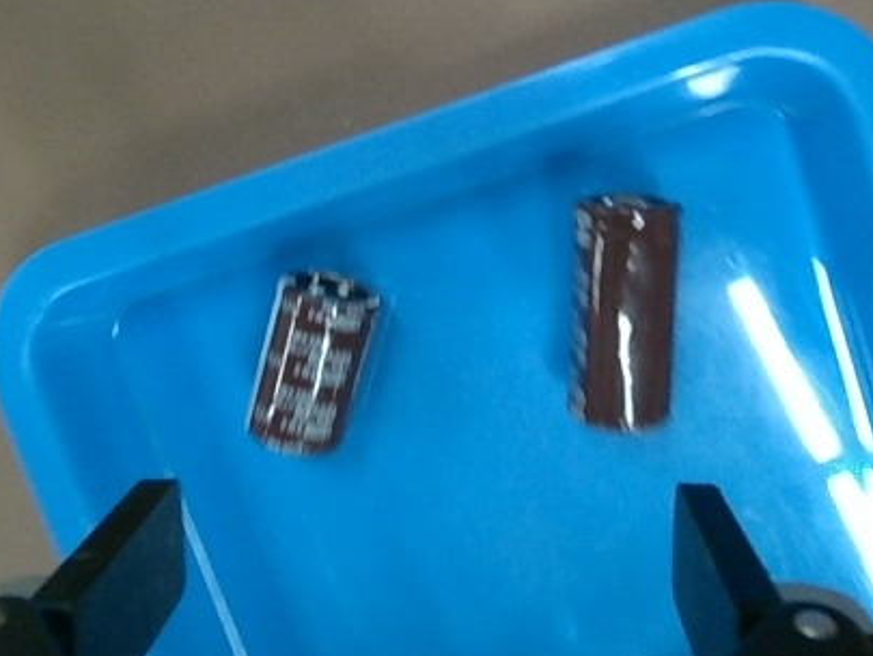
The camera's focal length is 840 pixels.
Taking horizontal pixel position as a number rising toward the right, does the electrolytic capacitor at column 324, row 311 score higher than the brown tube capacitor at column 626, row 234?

no

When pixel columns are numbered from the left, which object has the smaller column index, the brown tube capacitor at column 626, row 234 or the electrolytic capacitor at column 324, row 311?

the electrolytic capacitor

